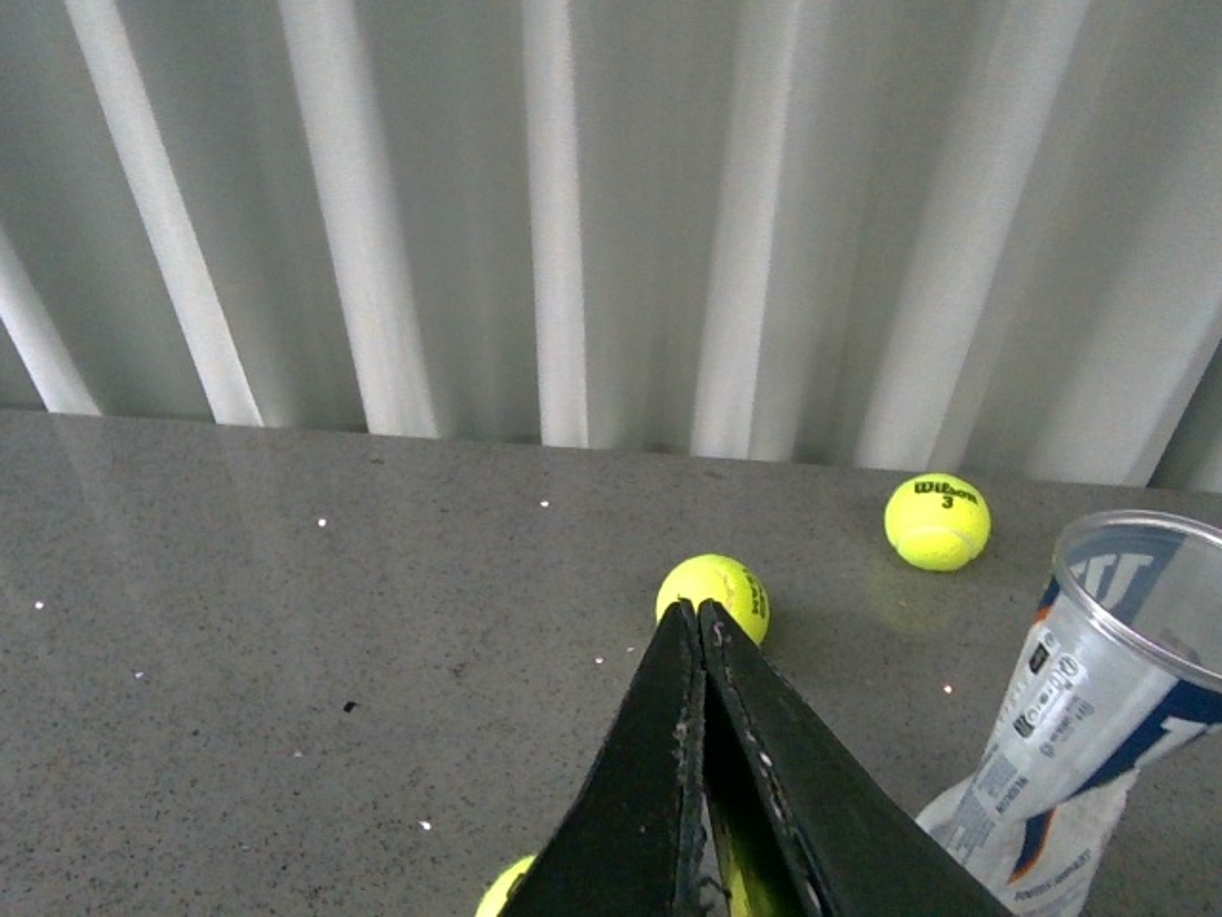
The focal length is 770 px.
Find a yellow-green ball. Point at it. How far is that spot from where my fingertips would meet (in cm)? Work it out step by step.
Where the fingertips would meet: pixel (677, 630), depth ≈ 10.2 cm
Yellow-green ball: pixel (940, 524), depth ≈ 52.0 cm
Ahead = object depth - fingertip depth = 52.0 - 10.2 = 41.8 cm
Right of the fingertips ≈ 21.7 cm
Down from the fingertips ≈ 1.6 cm
Distance = √(ahead² + right² + down²) = √(41.8² + 21.7² + 1.6²) = 47.1 cm
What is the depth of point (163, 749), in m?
0.408
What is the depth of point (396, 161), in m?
0.533
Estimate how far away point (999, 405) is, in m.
0.627
